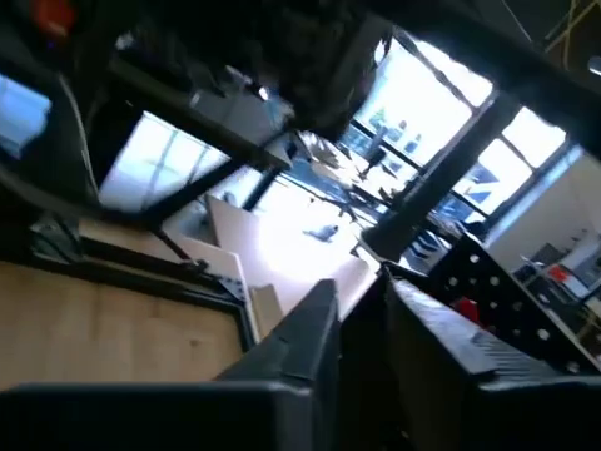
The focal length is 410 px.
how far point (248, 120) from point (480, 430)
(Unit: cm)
106.9 cm.
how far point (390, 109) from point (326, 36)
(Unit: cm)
344.7 cm.
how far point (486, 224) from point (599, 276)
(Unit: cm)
161.7 cm.
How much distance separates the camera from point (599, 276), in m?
2.593 m.
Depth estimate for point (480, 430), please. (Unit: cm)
5.9 cm.
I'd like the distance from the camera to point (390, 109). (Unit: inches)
133.9 in.
